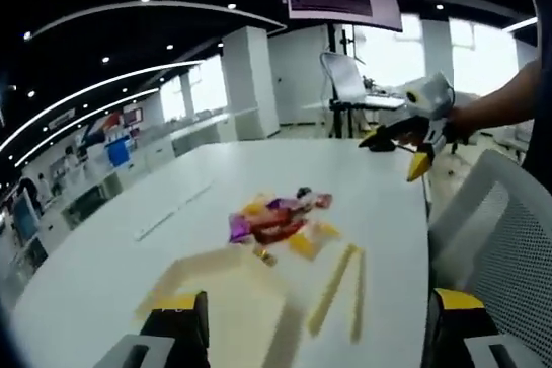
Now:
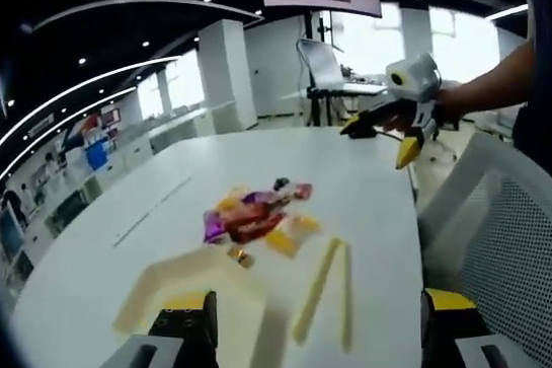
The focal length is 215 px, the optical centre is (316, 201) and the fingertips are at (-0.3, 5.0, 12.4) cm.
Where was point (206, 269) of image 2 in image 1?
[231, 265]
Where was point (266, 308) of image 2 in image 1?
[286, 303]
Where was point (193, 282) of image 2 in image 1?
[217, 277]
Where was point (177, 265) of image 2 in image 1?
[203, 261]
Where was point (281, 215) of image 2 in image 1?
[302, 221]
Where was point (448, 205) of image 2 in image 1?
[455, 219]
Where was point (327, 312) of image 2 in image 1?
[340, 309]
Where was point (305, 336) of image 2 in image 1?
[319, 329]
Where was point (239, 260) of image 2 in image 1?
[263, 259]
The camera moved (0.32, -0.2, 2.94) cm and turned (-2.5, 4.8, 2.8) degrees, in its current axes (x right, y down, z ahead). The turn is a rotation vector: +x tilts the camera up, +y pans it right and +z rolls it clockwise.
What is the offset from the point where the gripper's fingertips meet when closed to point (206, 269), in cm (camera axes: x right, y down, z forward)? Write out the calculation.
Match in image 1: (231, 265)
Lens distortion: too large to triangulate
Estimated depth ~ 25.0 cm
Right of the camera ~ -14.8 cm
Down from the camera ~ 9.0 cm
From the fingertips = (right, down, depth) - fingertips = (-14.8, 9.0, 25.0) - (-0.3, 5.0, 12.4) = (-14.5, 4.0, 12.6) cm
Between the fingers? no
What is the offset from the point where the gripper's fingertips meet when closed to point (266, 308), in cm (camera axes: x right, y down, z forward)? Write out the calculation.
Match in image 1: (286, 303)
Lens distortion: too large to triangulate
Estimated depth ~ 21.2 cm
Right of the camera ~ -5.5 cm
Down from the camera ~ 11.8 cm
From the fingertips = (right, down, depth) - fingertips = (-5.5, 11.8, 21.2) - (-0.3, 5.0, 12.4) = (-5.2, 6.8, 8.8) cm
Between the fingers? no
